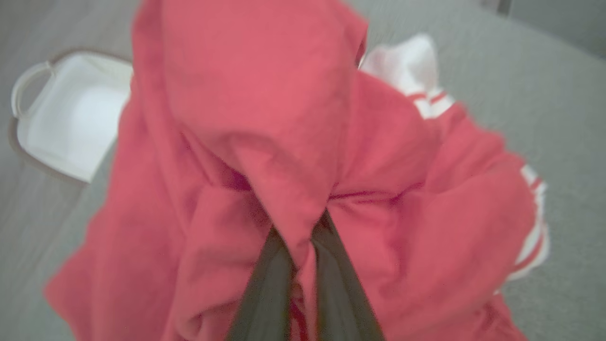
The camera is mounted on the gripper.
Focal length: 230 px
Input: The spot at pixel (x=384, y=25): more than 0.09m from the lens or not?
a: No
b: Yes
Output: b
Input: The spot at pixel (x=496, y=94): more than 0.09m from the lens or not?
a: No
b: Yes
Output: b
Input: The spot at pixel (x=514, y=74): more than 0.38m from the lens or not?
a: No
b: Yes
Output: a
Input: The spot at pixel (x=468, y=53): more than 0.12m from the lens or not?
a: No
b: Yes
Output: b
